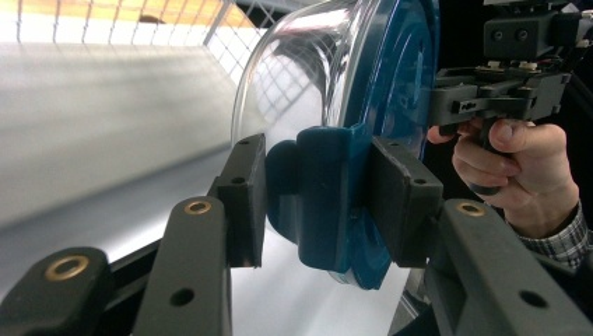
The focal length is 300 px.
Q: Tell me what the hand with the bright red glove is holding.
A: The hand is bare, not gloved, and it is holding a dark gripper device.
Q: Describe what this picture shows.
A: Dark gripper jaws hold the blue edge of a clear container with a blue lid, while a hand holds another dark gripper device at the right, near a pale surface and a wire mesh.
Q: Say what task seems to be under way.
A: Gripping a lidded clear container
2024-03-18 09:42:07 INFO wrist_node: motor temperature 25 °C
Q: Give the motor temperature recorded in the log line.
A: 25 °C
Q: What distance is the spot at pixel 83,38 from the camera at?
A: 0.303 m
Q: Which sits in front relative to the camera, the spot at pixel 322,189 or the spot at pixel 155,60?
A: the spot at pixel 322,189
